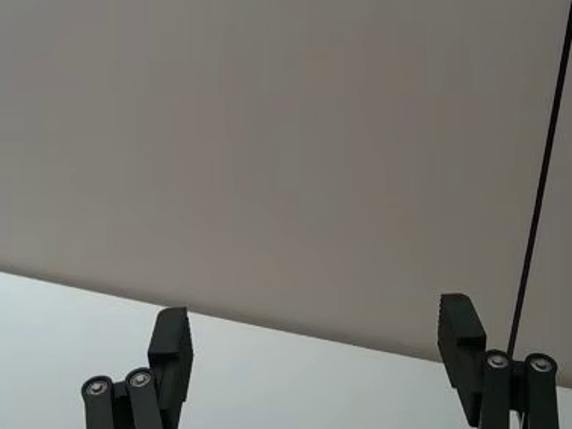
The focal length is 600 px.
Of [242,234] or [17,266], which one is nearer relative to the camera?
[242,234]

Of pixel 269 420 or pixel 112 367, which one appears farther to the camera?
pixel 112 367

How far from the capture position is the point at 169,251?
1.680 ft

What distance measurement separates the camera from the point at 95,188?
0.510m

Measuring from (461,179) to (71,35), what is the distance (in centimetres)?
31.0

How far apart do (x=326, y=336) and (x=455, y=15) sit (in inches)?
10.69

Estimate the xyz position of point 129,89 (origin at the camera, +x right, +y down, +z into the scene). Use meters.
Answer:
(-0.121, -0.097, 0.455)

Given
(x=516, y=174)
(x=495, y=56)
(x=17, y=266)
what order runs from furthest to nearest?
1. (x=17, y=266)
2. (x=516, y=174)
3. (x=495, y=56)

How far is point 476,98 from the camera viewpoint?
1.215 ft

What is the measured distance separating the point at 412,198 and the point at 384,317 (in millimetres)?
106

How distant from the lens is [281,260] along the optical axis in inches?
18.83

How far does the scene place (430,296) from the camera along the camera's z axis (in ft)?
1.466

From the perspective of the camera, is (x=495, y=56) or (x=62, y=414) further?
(x=62, y=414)

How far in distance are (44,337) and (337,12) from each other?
336 mm

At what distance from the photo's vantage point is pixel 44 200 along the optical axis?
1.758 feet

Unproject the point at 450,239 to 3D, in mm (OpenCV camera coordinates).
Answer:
(116, 17, 421)

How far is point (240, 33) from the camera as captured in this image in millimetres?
404

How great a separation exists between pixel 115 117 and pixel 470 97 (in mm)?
272

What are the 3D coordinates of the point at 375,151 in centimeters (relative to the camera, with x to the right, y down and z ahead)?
(6.2, -4.4, 41.0)

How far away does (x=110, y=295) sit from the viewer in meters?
0.558

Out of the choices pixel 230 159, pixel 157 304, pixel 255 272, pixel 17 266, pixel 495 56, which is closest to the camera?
pixel 495 56

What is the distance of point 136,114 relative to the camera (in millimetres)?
462

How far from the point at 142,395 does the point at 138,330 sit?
14.25 inches
